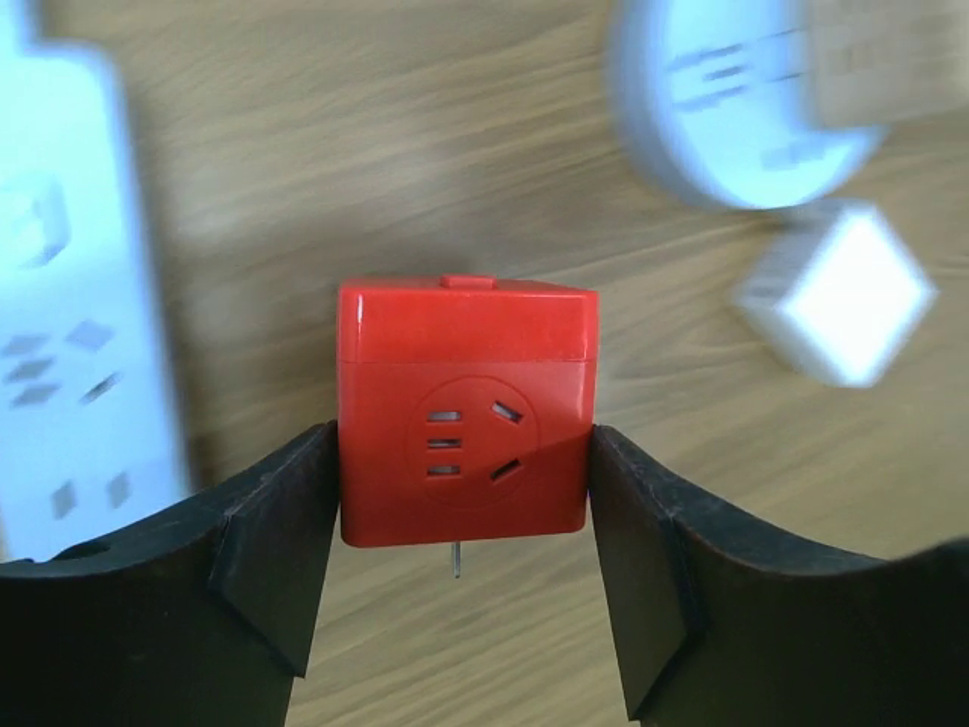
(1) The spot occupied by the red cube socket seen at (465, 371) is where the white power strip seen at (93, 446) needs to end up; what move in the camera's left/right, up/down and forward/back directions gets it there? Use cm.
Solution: 9.9 to the right, 1.9 up, 2.4 back
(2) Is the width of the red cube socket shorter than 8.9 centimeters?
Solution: yes
